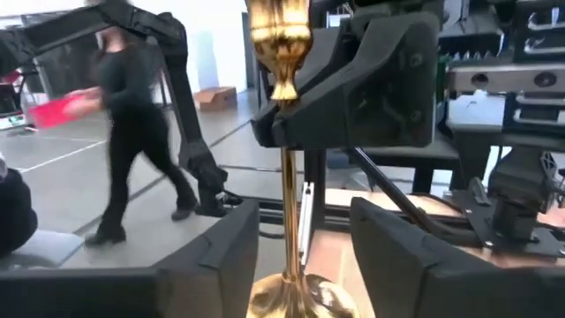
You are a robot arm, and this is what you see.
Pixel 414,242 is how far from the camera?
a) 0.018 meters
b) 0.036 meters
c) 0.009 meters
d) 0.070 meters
d) 0.070 meters
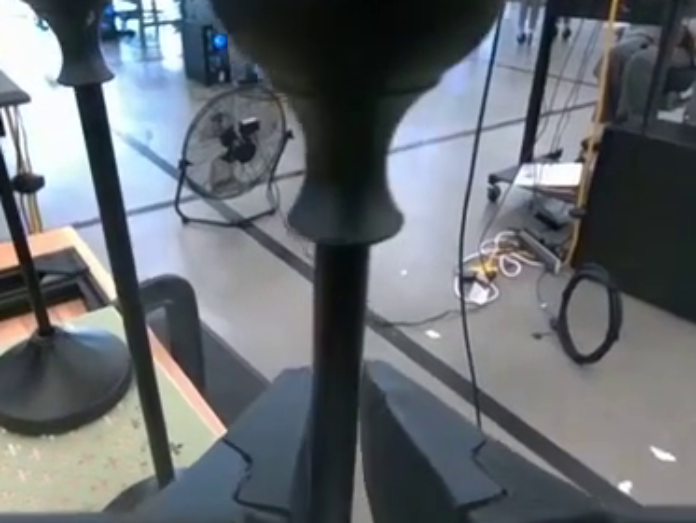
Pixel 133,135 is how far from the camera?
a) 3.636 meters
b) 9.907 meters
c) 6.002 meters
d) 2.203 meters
a) 3.636 meters
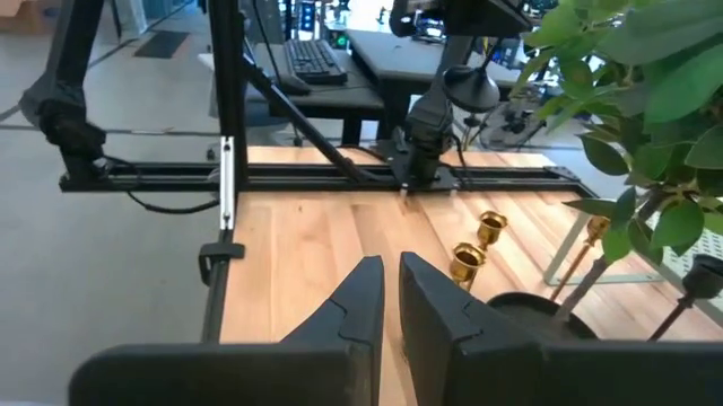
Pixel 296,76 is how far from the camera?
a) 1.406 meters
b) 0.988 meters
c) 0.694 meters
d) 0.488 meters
b) 0.988 meters
